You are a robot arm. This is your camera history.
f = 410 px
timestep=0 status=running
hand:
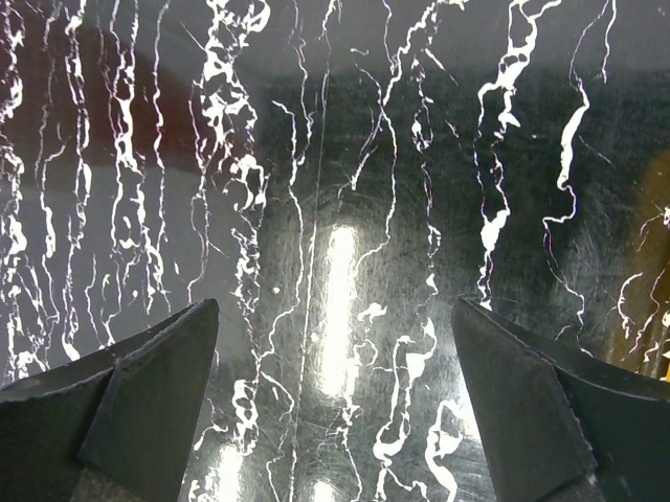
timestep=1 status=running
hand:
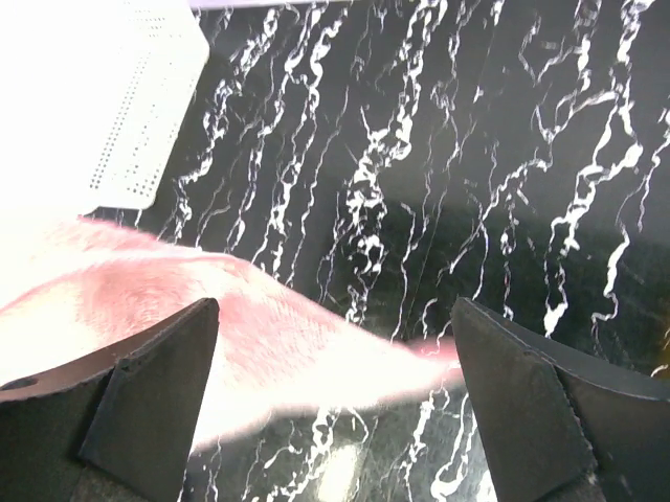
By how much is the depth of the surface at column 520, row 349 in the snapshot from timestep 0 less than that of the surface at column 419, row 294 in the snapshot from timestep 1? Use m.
0.321 metres

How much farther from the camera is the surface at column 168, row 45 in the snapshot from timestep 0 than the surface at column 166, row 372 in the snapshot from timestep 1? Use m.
0.234 metres

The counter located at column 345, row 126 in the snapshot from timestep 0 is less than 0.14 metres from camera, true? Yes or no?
No

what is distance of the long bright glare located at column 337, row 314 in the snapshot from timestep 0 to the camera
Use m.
About 0.314 metres

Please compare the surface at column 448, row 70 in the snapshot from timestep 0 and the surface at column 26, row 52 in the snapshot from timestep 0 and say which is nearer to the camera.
The surface at column 448, row 70 in the snapshot from timestep 0

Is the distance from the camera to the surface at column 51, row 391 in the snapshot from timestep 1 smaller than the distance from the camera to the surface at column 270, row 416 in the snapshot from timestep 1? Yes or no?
Yes

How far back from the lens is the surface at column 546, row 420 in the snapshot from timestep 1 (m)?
About 0.084 metres

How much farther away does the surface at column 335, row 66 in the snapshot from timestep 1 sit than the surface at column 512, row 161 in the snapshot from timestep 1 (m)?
About 0.120 metres

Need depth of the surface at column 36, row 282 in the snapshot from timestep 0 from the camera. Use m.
About 0.440 metres

